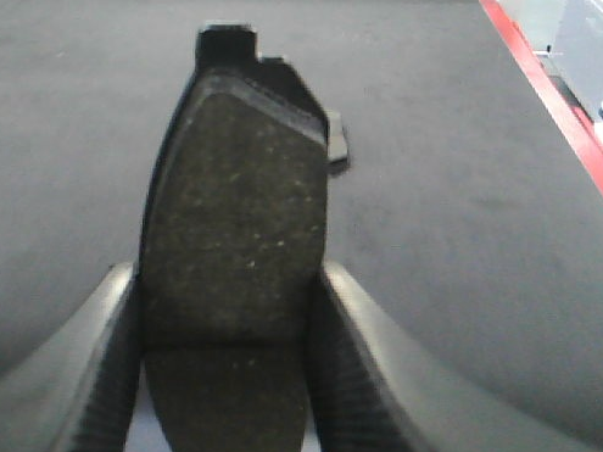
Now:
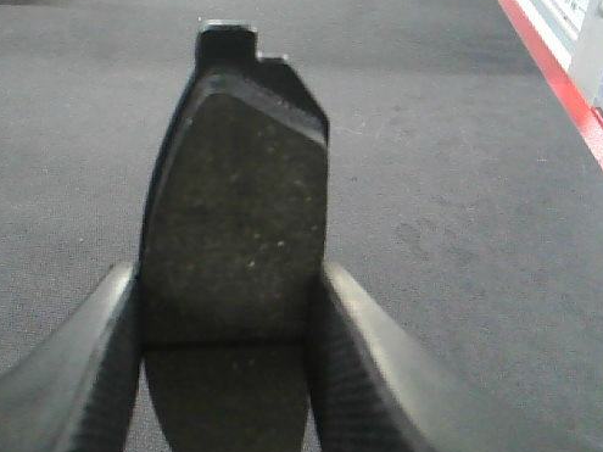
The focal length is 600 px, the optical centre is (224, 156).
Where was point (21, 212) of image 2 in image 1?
[98, 84]
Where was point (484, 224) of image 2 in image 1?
[424, 85]
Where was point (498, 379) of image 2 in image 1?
[424, 154]
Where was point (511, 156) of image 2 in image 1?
[447, 49]
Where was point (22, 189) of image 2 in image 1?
[95, 72]
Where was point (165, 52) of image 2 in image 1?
out of view
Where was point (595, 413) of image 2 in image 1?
[482, 167]
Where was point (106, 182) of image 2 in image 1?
[155, 68]
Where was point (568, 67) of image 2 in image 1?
out of view
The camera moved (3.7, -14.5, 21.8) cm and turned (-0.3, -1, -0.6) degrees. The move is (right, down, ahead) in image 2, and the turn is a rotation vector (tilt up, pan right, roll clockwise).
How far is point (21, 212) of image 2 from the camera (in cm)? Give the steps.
Match in image 1: (98, 84)
Lens distortion: small
Without the rotation = (98, 84) rotated by (0.3, 1, 0.6) degrees = (110, 80)
Parallax in y = 80 - 212 = -132 px
Pixels from centre = 80 - 156 = -76 px
Depth = (focal length × move down - pixels from centre × move ahead) / parallax = (600 × (-14.5) - (-76) × 21.8) / (-132) = (-8700 - (-1656.8)) / (-132) = -7043.2 / (-132) = 53.4 cm
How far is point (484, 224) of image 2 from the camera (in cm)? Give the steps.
Match in image 1: (424, 85)
Lens distortion: small
Without the rotation = (424, 85) rotated by (0.3, 1, 0.6) degrees = (437, 84)
Parallax in y = 84 - 224 = -140 px
Pixels from centre = 84 - 156 = -72 px
Depth = (focal length × move down - pixels from centre × move ahead) / parallax = (600 × (-14.5) - (-72) × 21.8) / (-140) = (-8700 - (-1569.6)) / (-140) = -7130.4 / (-140) = 50.9 cm
